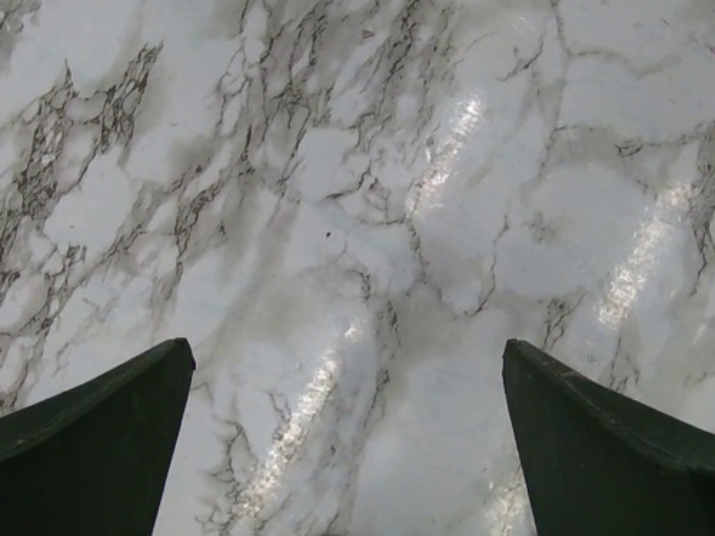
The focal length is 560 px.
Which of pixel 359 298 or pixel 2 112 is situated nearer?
pixel 359 298

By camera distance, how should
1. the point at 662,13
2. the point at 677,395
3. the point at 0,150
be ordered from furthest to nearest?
the point at 0,150
the point at 662,13
the point at 677,395

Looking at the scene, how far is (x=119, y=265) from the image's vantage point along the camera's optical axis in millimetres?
310

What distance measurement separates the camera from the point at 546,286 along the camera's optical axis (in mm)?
282

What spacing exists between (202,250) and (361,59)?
135 mm

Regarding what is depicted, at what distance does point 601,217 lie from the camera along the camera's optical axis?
0.929 ft

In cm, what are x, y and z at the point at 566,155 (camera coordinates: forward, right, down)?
(28.9, 10.9, -5.8)

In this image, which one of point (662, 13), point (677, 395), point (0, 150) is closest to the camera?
point (677, 395)

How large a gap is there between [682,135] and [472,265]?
4.98 inches

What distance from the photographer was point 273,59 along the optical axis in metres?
0.314

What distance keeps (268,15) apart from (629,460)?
12.07 inches

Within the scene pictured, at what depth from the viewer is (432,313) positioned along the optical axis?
0.944 ft

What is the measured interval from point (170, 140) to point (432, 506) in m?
0.241

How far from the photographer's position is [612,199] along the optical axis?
0.930 ft

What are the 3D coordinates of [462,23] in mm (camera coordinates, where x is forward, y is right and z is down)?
(303, 57, -132)

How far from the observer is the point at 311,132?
30.6 centimetres

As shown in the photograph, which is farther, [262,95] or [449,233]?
[262,95]

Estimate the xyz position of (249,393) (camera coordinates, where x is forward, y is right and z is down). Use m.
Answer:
(0.294, -0.057, 0.066)

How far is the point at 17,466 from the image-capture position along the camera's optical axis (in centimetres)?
7.8

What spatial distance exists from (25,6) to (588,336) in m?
0.370

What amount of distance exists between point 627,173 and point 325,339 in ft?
0.581

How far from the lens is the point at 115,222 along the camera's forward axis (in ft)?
1.029
